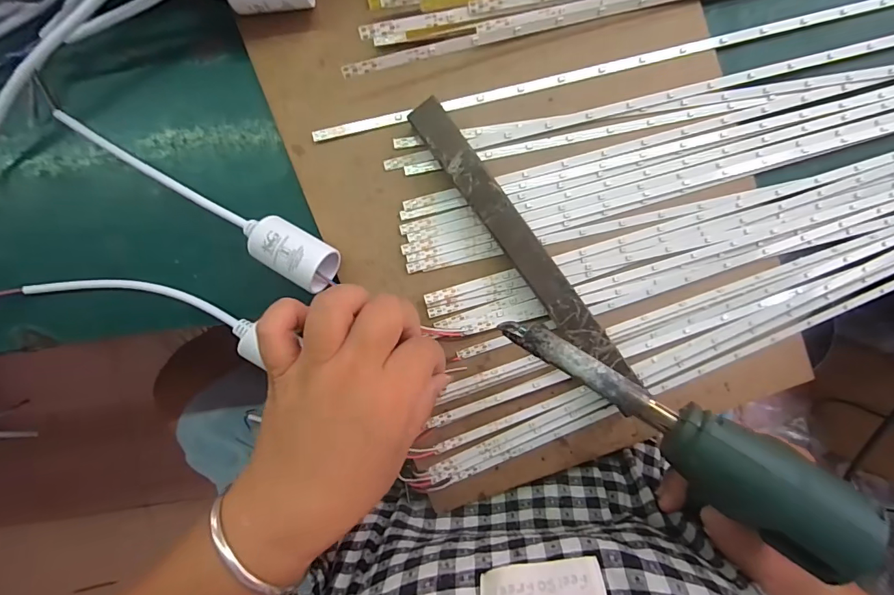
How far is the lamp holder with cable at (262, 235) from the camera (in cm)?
24.4
